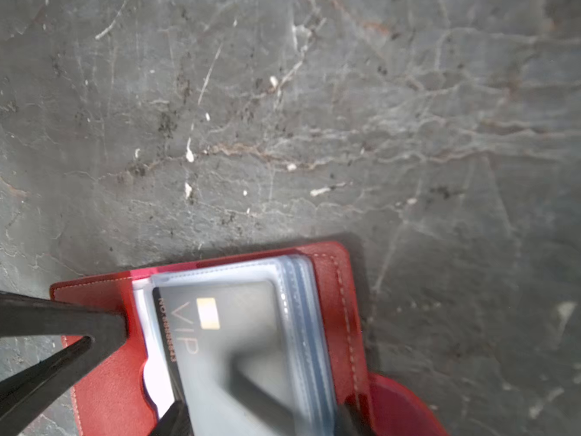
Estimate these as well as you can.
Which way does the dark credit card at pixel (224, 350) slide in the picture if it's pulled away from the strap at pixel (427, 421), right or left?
left
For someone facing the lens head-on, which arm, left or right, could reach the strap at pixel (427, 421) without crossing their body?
left
